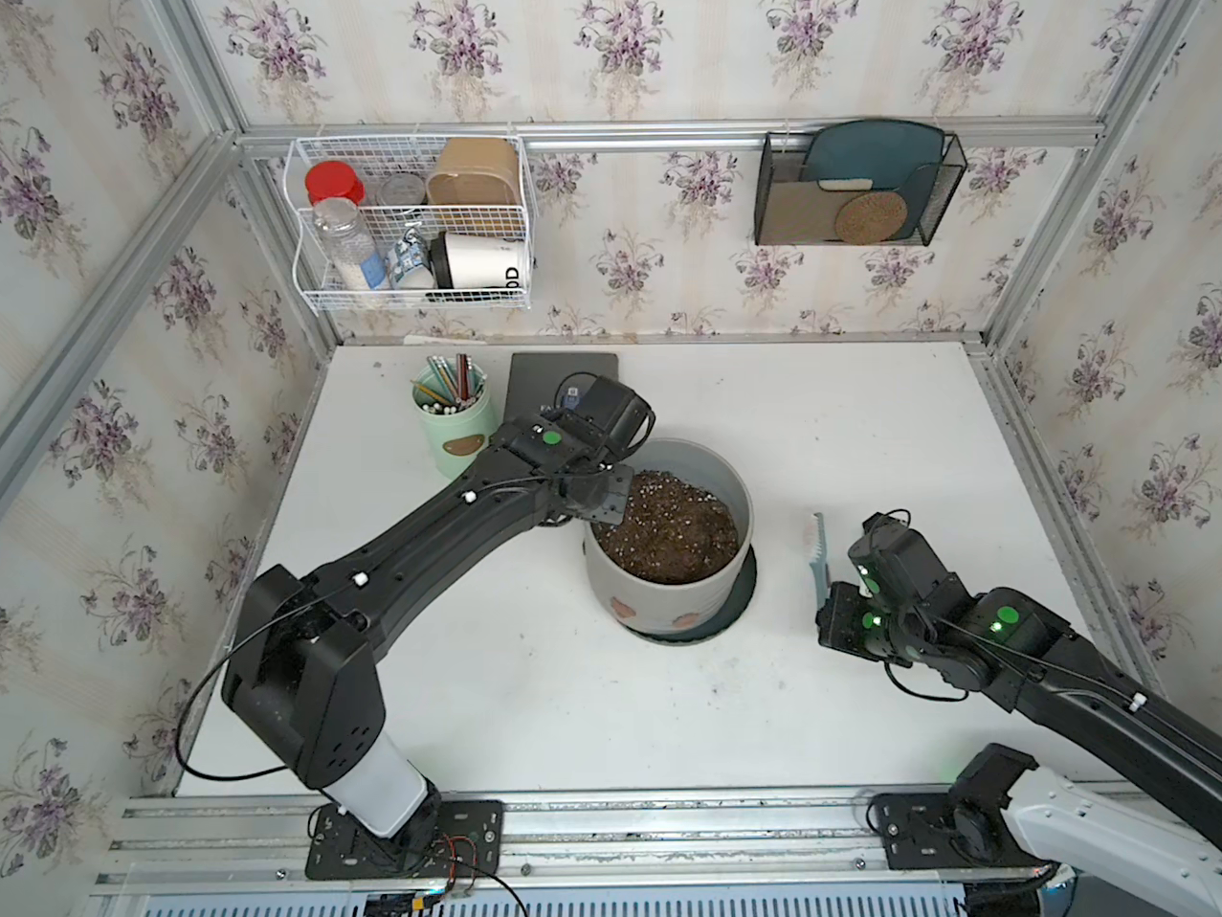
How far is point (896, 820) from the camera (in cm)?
75.2
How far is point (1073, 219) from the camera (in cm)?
106.4
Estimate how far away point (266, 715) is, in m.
0.45
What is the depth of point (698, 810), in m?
0.78
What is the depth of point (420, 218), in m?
0.95
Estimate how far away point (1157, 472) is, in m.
0.93
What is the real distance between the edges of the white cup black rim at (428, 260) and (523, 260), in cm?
12.5
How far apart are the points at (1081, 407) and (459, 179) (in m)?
0.97
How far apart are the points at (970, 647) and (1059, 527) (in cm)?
59.8
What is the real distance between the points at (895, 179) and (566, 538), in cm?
65.2
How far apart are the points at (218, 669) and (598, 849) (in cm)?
50.3
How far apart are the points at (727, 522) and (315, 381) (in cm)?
77.6
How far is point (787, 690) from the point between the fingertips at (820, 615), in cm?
12.1
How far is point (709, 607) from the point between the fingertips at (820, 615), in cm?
12.7
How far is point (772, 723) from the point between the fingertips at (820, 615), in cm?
15.1
